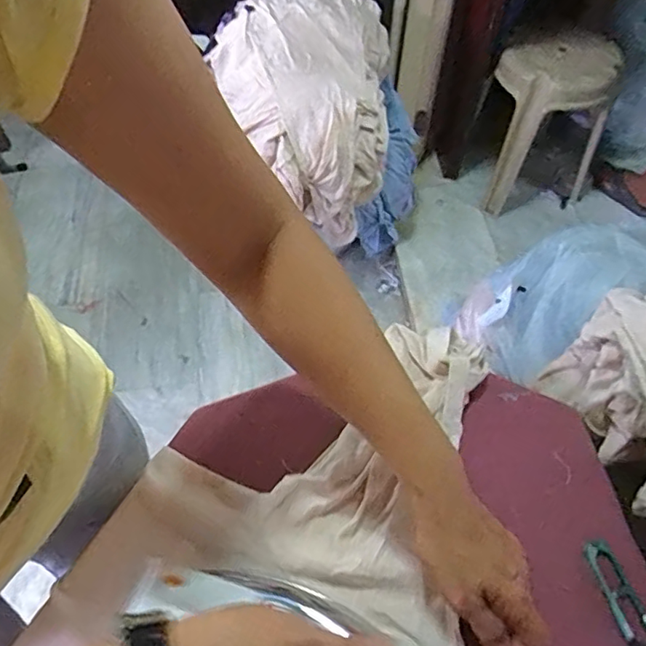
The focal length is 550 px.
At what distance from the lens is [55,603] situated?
0.442 m

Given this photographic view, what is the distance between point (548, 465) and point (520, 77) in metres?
1.257

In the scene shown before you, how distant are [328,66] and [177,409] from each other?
915 mm

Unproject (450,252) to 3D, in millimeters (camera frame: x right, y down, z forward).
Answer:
(400, -222, 1716)

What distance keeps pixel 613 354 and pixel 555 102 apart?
2.603 ft

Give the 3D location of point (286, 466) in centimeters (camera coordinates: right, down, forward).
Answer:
(-3.3, 13.0, 49.7)

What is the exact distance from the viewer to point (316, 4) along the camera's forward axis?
50.75 inches

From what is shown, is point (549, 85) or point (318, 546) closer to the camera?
point (318, 546)

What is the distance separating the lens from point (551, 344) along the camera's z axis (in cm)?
112.8

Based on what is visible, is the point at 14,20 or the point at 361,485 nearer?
the point at 14,20

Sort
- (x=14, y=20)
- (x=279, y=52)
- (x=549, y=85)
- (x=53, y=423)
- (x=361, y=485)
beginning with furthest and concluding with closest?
(x=549, y=85)
(x=279, y=52)
(x=361, y=485)
(x=53, y=423)
(x=14, y=20)

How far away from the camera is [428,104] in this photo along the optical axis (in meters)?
1.607

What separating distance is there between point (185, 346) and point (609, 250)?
3.553 ft

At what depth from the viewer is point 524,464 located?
49.5cm

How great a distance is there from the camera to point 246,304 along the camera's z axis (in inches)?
14.97

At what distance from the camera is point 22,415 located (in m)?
0.361

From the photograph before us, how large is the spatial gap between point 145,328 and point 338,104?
0.810m

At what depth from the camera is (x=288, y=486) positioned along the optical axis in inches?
18.79

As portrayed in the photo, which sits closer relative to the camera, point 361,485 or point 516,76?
point 361,485

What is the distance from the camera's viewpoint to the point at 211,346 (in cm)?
151.8

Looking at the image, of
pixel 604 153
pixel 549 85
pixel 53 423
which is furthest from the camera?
pixel 604 153

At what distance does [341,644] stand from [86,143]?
12.07 inches

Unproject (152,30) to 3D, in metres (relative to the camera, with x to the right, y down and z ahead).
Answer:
(-0.083, -0.142, 0.265)
